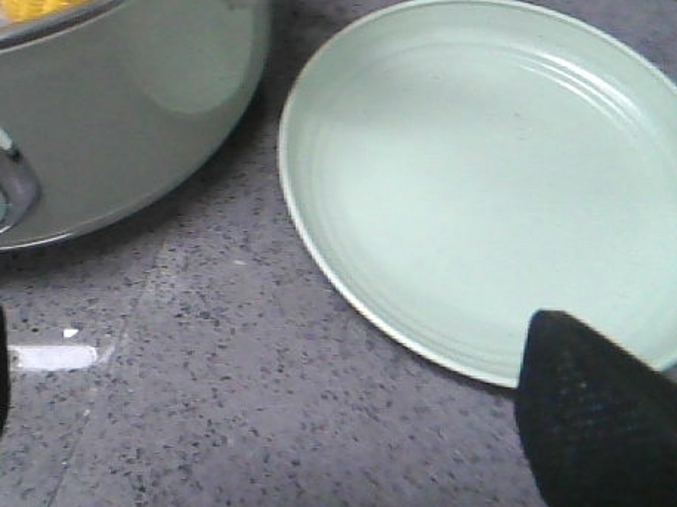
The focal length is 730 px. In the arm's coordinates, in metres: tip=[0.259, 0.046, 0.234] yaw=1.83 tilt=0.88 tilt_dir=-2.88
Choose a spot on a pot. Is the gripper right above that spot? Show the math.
Pot: at (16, 135)
Going straight down, the gripper lands at: (261, 491)
Offset right in the picture ≈ -0.079 m
Offset up in the picture ≈ 0.092 m
Picture right, in the arm's axes = (cos(yaw), sin(yaw)) = (cos(1.83), sin(1.83)) = (-0.256, 0.967)
Picture up, in the arm's axes = (-sin(yaw), cos(yaw)) = (-0.967, -0.256)
Move = offset right × picture right + offset up × picture up = -0.079 × (-0.256, 0.967) + 0.092 × (-0.967, -0.256) = (-0.069, -0.100) m
New position = tip + move = (0.259, 0.046) + (-0.069, -0.100) = (0.190, -0.054) m
Distance to move = √((-0.069)² + (-0.100)²) = 0.121 m
Lined up (within 0.02 m)? 0.121 ≥ 0.02, so no
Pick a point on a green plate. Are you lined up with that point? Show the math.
Green plate: at (490, 164)
Going straight down, the gripper lands at: (261, 491)
Offset right in the picture ≈ 0.105 m
Offset up in the picture ≈ 0.141 m
Picture right, in the arm's axes = (cos(yaw), sin(yaw)) = (cos(1.83), sin(1.83)) = (-0.256, 0.967)
Picture up, in the arm's axes = (-sin(yaw), cos(yaw)) = (-0.967, -0.256)
Move = offset right × picture right + offset up × picture up = 0.105 × (-0.256, 0.967) + 0.141 × (-0.967, -0.256) = (-0.163, 0.065) m
New position = tip + move = (0.259, 0.046) + (-0.163, 0.065) = (0.096, 0.111) m
Distance to move = √((-0.163)² + 0.065²) = 0.175 m
Lined up (within 0.02 m)? 0.175 ≥ 0.02, so no
